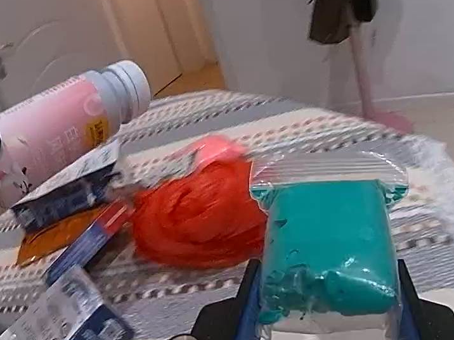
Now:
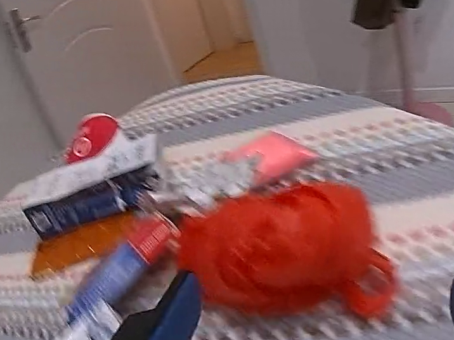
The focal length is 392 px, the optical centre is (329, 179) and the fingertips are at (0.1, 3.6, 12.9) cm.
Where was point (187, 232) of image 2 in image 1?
[137, 208]
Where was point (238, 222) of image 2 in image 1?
[169, 191]
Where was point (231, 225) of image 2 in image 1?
[165, 194]
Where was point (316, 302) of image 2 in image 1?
[240, 260]
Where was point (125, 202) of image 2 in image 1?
[94, 196]
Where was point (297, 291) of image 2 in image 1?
[219, 246]
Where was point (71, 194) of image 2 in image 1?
[50, 192]
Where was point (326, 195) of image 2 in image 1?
[231, 165]
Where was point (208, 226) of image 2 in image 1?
[150, 198]
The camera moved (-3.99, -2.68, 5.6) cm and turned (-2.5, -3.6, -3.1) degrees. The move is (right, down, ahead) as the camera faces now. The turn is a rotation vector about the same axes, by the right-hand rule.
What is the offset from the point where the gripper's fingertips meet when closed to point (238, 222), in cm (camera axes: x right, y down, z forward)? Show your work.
Same point in image 1: (169, 191)
Lens distortion: significant, but it mostly cancels in the depth
Corrected for the turn = (169, 191) rotated by (2.5, 3.6, 3.1) degrees = (197, 166)
Disparity in y = 166 - 222 = -56 px
Pixels from centre = 166 - 179 = -13 px
Depth = (focal length * move down - pixels from centre * move ahead) / disparity = (392 * (-2.68) - (-13) * 5.6) / (-56) = (-1050.56 - (-72.8)) / (-56) = -977.76 / (-56) = 17.5 cm
Right of the camera ~ -4.2 cm
Down from the camera ~ 2.0 cm
Offset = (right, down, depth) - fingertips = (-4.2, 2.0, 17.5) - (0.1, 3.6, 12.9) = (-4.3, -1.6, 4.6) cm
Between the fingers? no
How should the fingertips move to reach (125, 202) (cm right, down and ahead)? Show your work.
Same point in image 1: (94, 196)
Lens distortion: significant, but it mostly cancels in the depth
Corrected for the turn = (94, 196) rotated by (2.5, 3.6, 3.1) degrees = (126, 167)
Disparity in y = 167 - 202 = -35 px
Pixels from centre = 167 - 179 = -12 px
Depth = (focal length * move down - pixels from centre * move ahead) / disparity = (392 * (-2.68) - (-12) * 5.6) / (-35) = (-1050.56 - (-67.2)) / (-35) = -983.36 / (-35) = 28.1 cm
Right of the camera ~ -16.3 cm
Down from the camera ~ 1.8 cm
Offset = (right, down, depth) - fingertips = (-16.3, 1.8, 28.1) - (0.1, 3.6, 12.9) = (-16.4, -1.8, 15.2) cm
Between the fingers? no
